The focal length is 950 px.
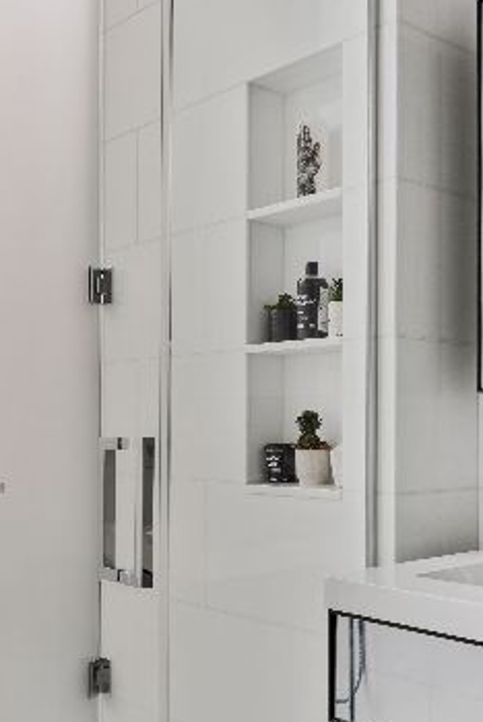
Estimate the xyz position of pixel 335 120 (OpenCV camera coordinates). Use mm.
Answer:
(185, -464, 1863)

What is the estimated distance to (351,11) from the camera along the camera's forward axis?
6.24 feet

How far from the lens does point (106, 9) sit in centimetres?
197

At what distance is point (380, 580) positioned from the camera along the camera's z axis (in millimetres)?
1502

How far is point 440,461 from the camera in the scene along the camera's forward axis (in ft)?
6.21

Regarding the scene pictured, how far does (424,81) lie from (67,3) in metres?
0.73

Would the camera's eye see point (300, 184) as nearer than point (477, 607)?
No

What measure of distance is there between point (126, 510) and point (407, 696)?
62 cm

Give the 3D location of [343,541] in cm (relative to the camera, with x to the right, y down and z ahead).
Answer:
(20, 35, 183)

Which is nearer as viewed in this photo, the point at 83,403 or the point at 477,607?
the point at 477,607

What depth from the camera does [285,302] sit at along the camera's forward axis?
1801 mm

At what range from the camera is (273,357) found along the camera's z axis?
1.77 m

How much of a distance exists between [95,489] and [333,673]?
586mm

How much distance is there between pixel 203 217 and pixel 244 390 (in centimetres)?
32

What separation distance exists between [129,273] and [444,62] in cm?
78

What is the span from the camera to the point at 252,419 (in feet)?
5.70

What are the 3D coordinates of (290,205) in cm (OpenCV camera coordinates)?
(10, -29, 182)

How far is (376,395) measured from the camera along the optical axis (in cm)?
185

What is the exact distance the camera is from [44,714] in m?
1.88

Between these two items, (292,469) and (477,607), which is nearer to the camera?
(477,607)

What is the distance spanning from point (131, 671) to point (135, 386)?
0.53m
